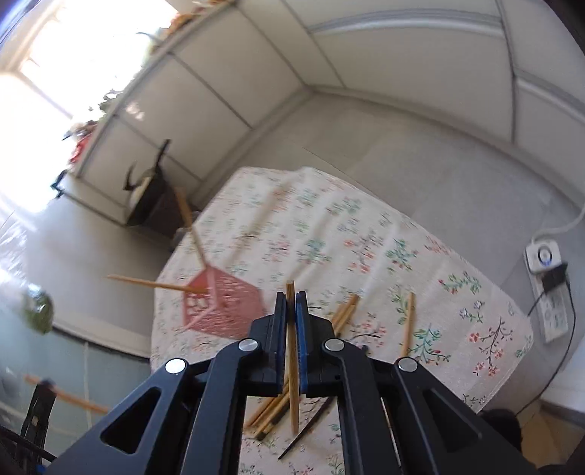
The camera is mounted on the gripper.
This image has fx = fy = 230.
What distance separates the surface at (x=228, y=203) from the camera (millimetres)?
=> It's 547 mm away.
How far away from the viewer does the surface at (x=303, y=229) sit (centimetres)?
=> Looks like 37.6 cm.
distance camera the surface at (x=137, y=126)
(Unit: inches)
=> I'd estimate 35.1 in.
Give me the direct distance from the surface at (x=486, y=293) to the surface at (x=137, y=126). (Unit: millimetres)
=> Looks like 1371 mm.
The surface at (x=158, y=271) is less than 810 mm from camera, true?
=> no
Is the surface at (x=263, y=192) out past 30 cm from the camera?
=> yes
